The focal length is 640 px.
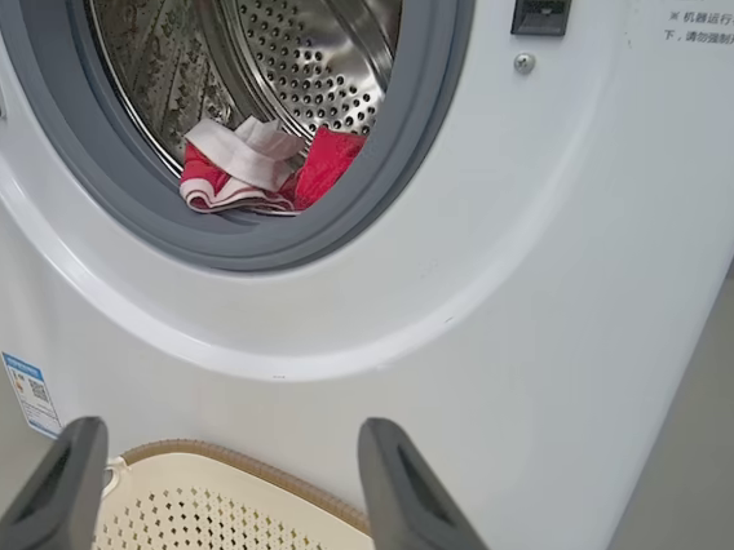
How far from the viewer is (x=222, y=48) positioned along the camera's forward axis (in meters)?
0.675

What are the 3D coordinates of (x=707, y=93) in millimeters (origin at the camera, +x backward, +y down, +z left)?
(-275, -66, -123)

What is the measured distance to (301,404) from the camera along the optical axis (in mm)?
448

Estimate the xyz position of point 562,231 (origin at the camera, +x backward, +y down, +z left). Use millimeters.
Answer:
(-320, -18, -86)

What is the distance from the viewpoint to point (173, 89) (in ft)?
1.849

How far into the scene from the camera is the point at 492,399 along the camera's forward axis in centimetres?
37.8

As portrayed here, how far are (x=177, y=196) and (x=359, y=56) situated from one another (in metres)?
0.306

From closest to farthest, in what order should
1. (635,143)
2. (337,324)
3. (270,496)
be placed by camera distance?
1. (635,143)
2. (337,324)
3. (270,496)

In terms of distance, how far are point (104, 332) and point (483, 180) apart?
1.119 ft

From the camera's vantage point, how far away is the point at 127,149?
0.493 metres

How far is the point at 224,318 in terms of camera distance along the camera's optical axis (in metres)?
0.468

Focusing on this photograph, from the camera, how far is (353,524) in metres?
0.456

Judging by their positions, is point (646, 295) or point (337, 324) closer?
point (646, 295)

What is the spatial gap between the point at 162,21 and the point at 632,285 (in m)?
0.481

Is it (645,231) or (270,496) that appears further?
(270,496)

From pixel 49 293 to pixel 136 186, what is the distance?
147 millimetres

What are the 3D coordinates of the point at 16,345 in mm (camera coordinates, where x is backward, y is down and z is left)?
(-602, 72, 361)

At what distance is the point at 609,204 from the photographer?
30.7cm

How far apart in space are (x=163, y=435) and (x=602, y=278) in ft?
1.288

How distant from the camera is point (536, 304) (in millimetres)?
342

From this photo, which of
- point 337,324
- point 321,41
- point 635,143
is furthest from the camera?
point 321,41

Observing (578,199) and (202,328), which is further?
(202,328)

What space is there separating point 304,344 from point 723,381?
59.5 centimetres
